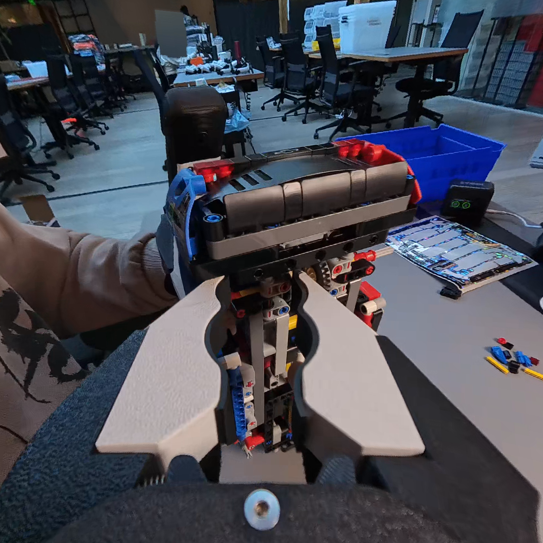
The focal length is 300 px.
the blue bin @ 448,159 depth estimate ... 62.7 cm
the spot at 266,420 depth estimate ... 20.4 cm
the spot at 160,449 depth estimate ... 5.8 cm
the sticker sheet @ 456,251 depth estimate ... 51.6 cm
